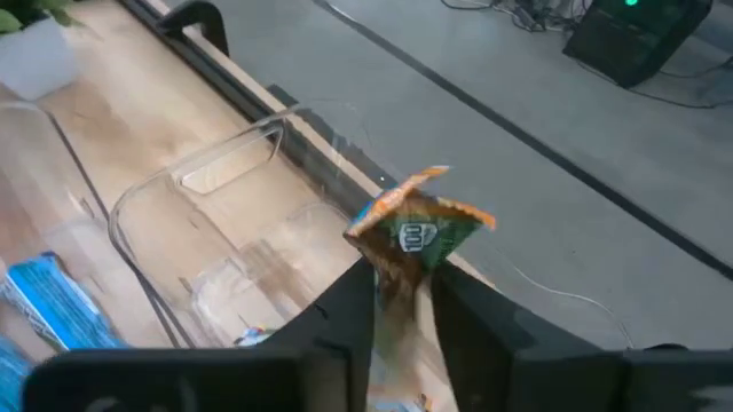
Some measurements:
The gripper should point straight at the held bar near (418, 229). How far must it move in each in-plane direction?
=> right 0.1 inches and up 0.7 inches
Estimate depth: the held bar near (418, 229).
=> 3.8 inches
